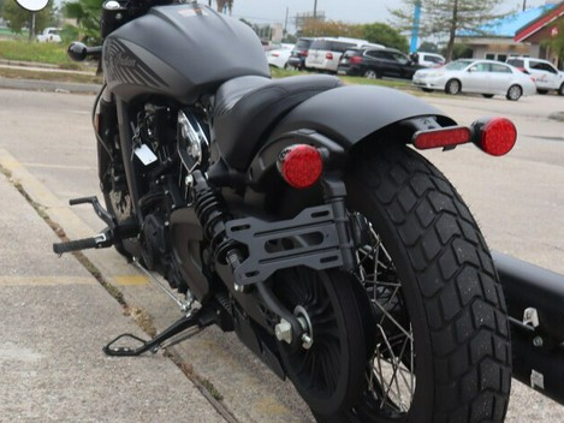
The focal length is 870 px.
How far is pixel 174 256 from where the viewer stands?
9.92ft

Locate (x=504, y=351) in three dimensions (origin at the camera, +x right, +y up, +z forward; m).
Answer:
(0.51, -0.32, 2.07)

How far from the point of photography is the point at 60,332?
327 cm

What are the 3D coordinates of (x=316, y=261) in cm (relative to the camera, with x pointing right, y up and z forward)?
(8, -12, 215)

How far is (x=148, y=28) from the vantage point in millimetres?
3226

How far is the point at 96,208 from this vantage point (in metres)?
3.97

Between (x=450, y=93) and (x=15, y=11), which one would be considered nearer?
(x=450, y=93)

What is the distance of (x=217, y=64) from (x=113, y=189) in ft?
3.78

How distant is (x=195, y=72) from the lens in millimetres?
2952

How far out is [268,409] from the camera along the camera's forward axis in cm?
277

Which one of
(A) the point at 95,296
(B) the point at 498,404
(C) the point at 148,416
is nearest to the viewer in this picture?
(B) the point at 498,404

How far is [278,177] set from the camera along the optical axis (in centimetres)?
243

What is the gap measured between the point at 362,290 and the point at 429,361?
0.92 feet

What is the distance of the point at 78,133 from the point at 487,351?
7.75m

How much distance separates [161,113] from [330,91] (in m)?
1.06

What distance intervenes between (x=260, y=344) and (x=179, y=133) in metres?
0.92

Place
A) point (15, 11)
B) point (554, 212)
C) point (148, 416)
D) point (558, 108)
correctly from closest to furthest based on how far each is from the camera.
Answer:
point (148, 416), point (554, 212), point (558, 108), point (15, 11)

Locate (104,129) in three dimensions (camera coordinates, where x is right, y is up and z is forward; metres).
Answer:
(-0.80, 0.37, 3.86)

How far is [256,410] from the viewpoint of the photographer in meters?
2.75

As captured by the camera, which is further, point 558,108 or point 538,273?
point 558,108

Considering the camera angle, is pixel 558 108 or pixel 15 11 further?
pixel 15 11

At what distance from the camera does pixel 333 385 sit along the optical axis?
2.39 m

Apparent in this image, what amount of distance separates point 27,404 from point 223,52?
132 cm
